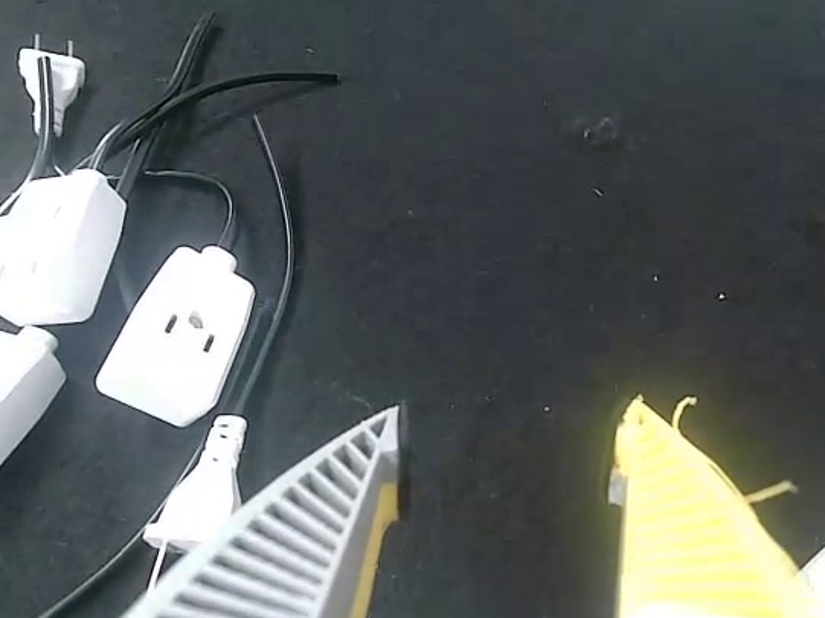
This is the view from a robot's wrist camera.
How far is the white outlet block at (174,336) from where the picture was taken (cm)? Approximately 20.2 cm
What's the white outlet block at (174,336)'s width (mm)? Approximately 32 mm
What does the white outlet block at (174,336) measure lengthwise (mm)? Approximately 57 mm
